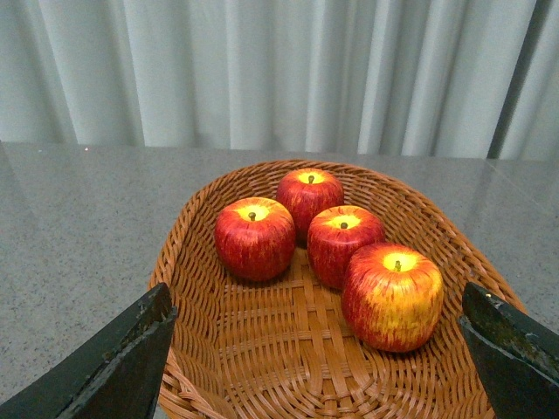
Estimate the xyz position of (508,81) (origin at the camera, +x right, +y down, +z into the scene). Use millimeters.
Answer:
(382, -222, 574)

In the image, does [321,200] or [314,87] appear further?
[314,87]

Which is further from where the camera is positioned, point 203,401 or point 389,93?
point 389,93

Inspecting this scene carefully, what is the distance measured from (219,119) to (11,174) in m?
0.353

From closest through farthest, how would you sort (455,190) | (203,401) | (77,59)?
1. (203,401)
2. (455,190)
3. (77,59)

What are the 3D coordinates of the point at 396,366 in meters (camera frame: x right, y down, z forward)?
(0.080, 0.103, 0.235)

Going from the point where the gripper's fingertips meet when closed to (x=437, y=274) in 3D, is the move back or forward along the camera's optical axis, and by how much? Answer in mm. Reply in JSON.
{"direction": "forward", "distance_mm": 124}

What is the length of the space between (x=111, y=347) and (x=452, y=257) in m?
0.269

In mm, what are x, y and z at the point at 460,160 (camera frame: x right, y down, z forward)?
(328, -99, 626)

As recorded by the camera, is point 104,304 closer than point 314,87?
Yes

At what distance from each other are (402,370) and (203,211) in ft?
0.698

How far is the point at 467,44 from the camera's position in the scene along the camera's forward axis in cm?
58.5

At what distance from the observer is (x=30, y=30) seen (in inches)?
23.58

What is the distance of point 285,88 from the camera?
644 mm

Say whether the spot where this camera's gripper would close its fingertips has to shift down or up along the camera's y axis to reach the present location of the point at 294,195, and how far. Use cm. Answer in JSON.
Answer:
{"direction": "up", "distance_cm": 4.0}

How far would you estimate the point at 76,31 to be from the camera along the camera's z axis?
0.578 meters

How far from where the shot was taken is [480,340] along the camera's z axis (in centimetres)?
8.7

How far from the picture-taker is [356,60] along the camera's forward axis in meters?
0.602

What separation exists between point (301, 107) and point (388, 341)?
1.670ft

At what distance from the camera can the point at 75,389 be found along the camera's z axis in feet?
0.198

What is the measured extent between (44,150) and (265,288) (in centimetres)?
56.2

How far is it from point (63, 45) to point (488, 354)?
716mm

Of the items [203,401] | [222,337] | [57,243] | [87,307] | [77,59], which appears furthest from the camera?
[77,59]

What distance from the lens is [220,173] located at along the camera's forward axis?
553 mm

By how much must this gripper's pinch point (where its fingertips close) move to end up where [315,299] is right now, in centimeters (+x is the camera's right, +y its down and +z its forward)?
(2.2, 5.0, 19.2)

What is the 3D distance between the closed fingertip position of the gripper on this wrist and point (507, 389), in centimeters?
5.2

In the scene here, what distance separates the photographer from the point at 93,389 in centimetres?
6.2
